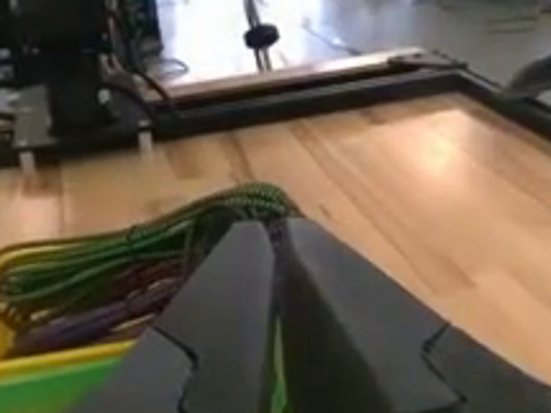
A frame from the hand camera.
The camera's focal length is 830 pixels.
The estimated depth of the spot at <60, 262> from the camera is 406 mm.
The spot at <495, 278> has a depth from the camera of 493 mm.
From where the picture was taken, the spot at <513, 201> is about 587 mm away.
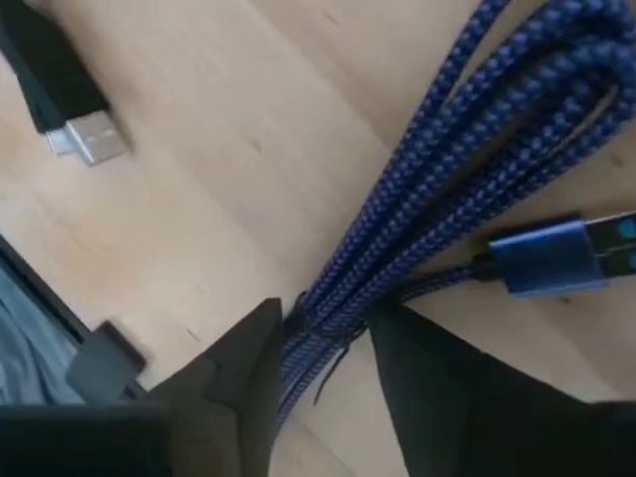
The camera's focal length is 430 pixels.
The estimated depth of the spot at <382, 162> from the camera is 84 mm.
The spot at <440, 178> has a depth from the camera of 76 mm.
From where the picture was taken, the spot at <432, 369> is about 77 mm away.
